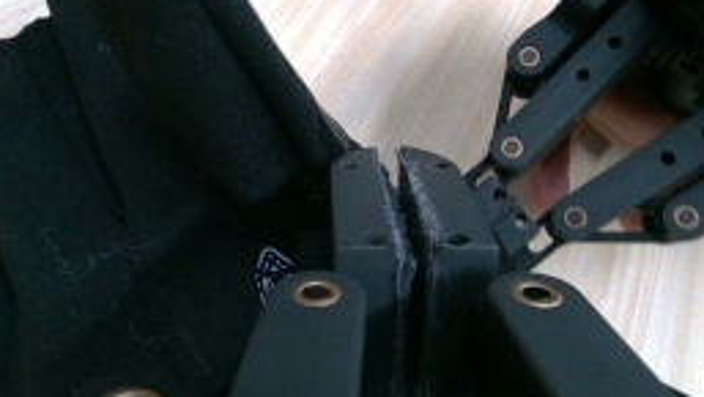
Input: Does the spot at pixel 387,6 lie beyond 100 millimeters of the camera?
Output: yes
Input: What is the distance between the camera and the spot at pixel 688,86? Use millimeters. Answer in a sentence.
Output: The spot at pixel 688,86 sits 145 millimeters from the camera.
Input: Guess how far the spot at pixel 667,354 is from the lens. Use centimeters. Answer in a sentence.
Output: In this image, the depth of the spot at pixel 667,354 is roughly 20.4 centimeters.
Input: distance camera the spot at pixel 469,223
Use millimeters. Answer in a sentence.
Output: In camera coordinates, the spot at pixel 469,223 has a depth of 83 millimeters.
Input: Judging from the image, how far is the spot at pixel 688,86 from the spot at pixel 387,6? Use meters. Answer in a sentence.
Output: From the spot at pixel 688,86 to the spot at pixel 387,6 it is 0.111 meters.
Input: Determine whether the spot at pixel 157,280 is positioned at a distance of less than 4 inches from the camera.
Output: no
